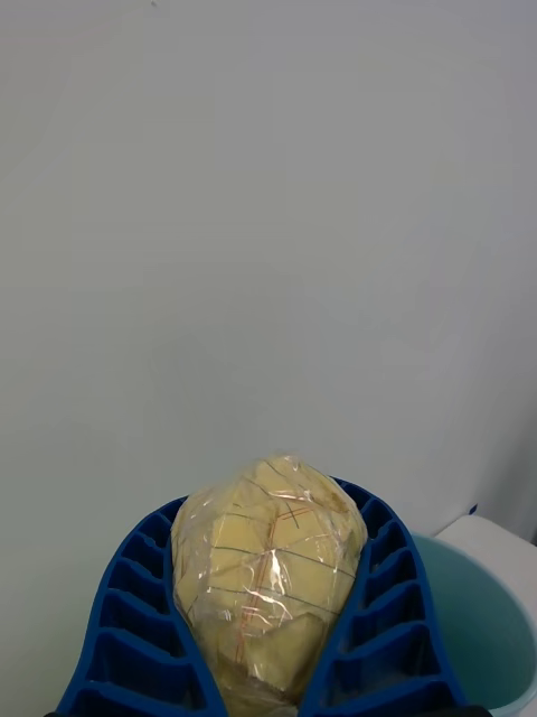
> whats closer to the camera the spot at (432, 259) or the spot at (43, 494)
spot at (43, 494)
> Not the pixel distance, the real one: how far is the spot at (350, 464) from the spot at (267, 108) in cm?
38.0
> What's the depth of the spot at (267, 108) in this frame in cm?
32.3
